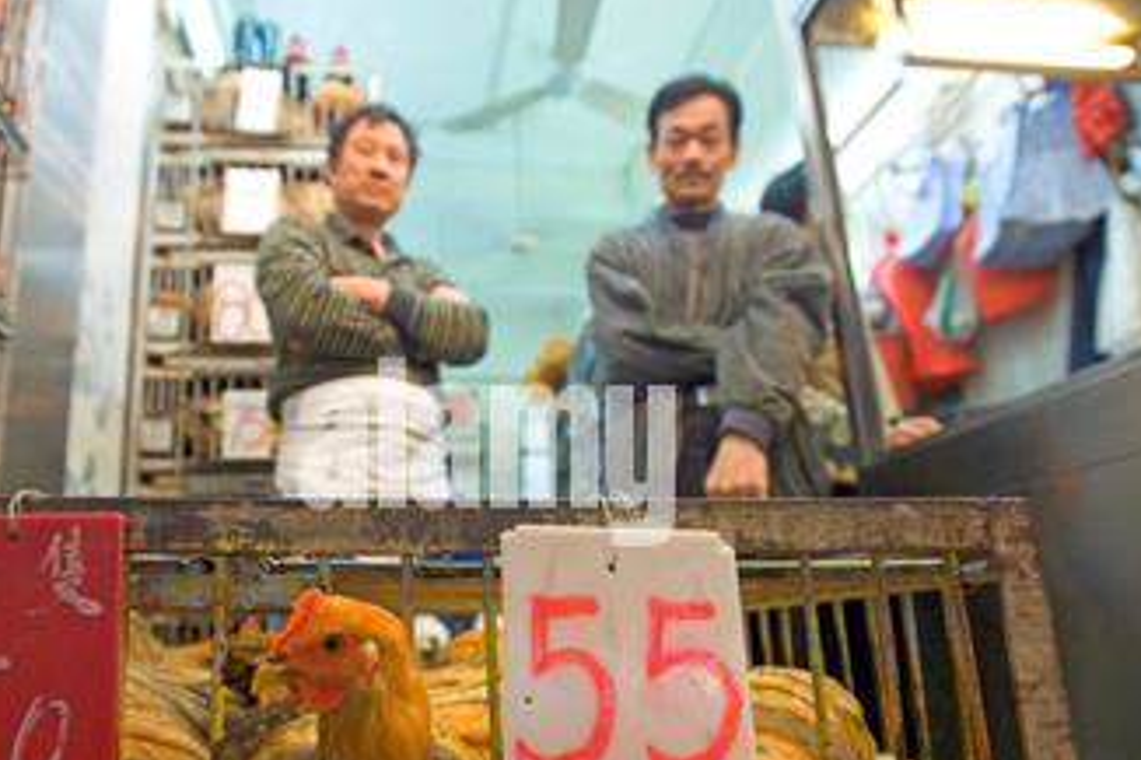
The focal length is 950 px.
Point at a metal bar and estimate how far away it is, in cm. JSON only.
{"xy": [1051, 754], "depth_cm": 51.7}
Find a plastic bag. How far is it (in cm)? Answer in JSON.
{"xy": [1037, 187], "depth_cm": 157.5}
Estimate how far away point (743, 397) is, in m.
1.05
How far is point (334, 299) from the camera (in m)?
1.10
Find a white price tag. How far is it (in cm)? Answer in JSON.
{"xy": [628, 730], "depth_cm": 48.7}
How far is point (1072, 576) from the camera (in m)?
0.92
